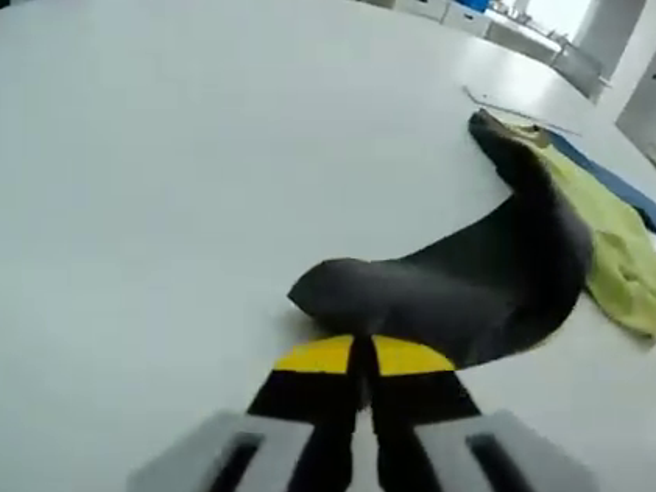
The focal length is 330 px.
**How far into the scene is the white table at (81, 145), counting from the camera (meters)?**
0.214

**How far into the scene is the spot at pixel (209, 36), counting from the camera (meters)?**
0.395

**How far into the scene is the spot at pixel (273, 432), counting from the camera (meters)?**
0.066

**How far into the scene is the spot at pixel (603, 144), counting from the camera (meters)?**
0.507

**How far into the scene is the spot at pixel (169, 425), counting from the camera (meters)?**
0.124

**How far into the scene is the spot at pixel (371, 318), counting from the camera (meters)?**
0.137

